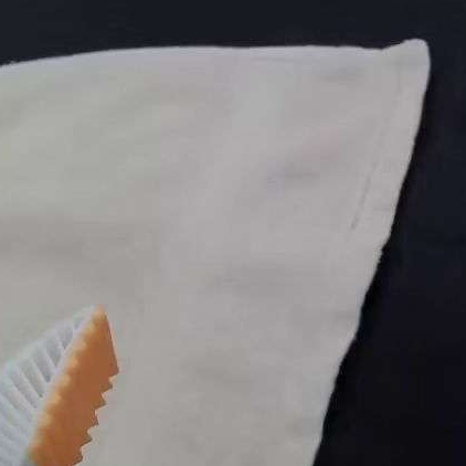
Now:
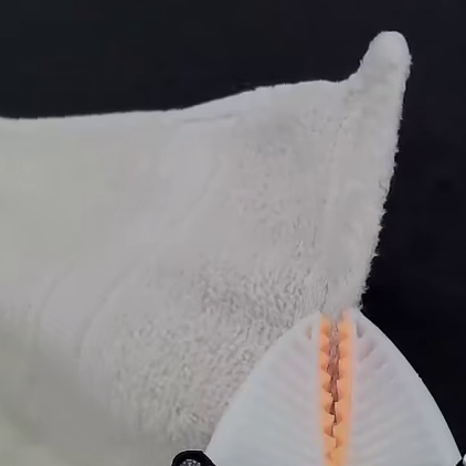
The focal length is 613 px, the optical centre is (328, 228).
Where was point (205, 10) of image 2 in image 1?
out of view
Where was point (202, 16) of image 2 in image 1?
[160, 1]
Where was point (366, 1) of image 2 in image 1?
out of view
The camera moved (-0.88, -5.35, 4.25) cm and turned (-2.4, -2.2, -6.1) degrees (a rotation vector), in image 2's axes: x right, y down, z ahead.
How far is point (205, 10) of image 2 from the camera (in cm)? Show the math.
Match in image 1: out of view, so can't triangulate
Depth by eye ≈ 29.7 cm
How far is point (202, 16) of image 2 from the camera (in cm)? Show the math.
Match in image 1: (160, 1)
Lens distortion: too large to triangulate
Depth by eye ≈ 29.5 cm
